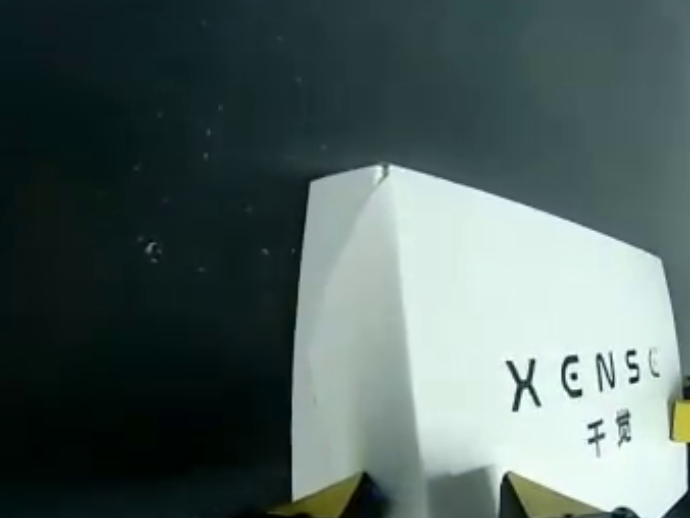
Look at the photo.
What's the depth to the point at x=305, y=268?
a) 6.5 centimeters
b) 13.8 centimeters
b) 13.8 centimeters
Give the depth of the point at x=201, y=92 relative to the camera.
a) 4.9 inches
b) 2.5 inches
a) 4.9 inches
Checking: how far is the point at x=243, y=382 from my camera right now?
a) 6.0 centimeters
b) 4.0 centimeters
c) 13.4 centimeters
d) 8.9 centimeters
c) 13.4 centimeters
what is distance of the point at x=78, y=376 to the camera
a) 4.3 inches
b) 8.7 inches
a) 4.3 inches
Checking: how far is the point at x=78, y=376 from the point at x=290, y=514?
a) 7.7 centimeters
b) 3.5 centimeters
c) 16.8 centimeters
a) 7.7 centimeters
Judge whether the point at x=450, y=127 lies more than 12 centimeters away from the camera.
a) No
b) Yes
b) Yes
